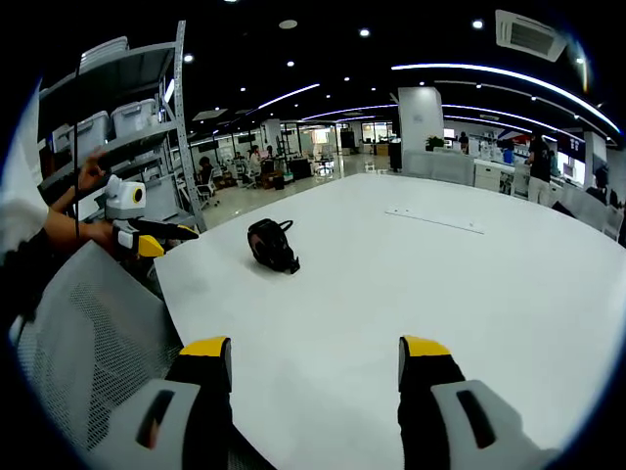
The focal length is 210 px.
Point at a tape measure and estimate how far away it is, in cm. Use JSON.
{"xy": [271, 244], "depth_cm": 34.9}
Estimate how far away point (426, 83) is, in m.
3.54
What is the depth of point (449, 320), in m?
0.21
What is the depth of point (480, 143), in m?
3.49
